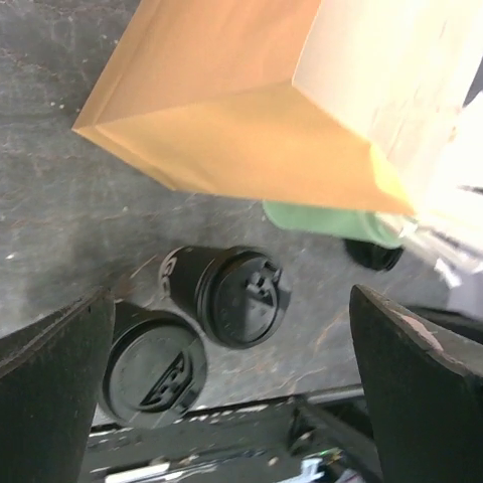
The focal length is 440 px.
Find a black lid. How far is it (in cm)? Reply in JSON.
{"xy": [155, 374], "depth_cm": 31.9}
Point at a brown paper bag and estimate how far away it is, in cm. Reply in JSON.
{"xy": [268, 100], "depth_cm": 17.9}
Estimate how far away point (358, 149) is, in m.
0.19
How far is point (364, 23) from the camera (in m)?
0.18
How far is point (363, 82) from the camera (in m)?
0.19
